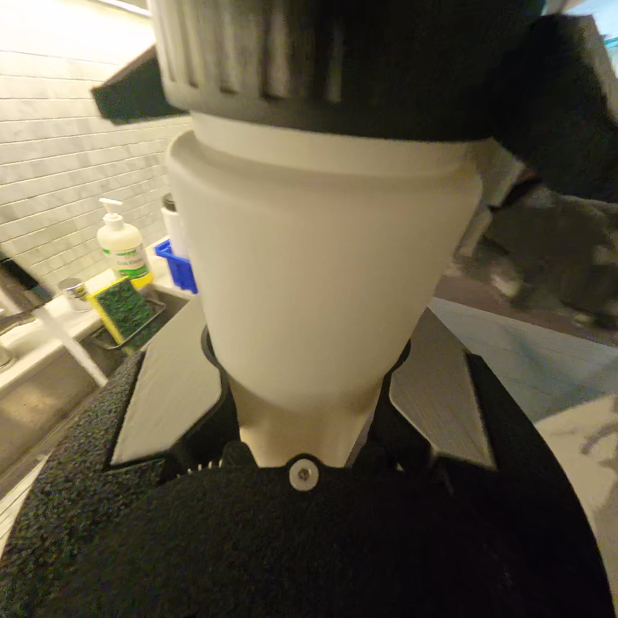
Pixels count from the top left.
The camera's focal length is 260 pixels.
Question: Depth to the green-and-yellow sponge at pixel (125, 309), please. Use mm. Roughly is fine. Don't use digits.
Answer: five hundred sixty-three millimetres

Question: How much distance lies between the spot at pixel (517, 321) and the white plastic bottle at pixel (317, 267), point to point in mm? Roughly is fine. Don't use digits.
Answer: two thousand seven hundred fifteen millimetres

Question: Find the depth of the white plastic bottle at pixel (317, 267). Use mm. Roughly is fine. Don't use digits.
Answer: forty-six millimetres

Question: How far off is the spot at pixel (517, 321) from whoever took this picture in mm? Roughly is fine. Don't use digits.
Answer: two thousand one hundred forty-three millimetres

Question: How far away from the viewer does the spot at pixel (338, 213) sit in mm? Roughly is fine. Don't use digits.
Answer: forty millimetres

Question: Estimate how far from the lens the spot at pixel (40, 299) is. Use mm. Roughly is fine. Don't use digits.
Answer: two hundred fifty-five millimetres

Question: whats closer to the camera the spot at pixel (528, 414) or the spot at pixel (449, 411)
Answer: the spot at pixel (449, 411)

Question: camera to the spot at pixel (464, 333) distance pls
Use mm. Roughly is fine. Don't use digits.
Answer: one thousand nine hundred seventy-seven millimetres

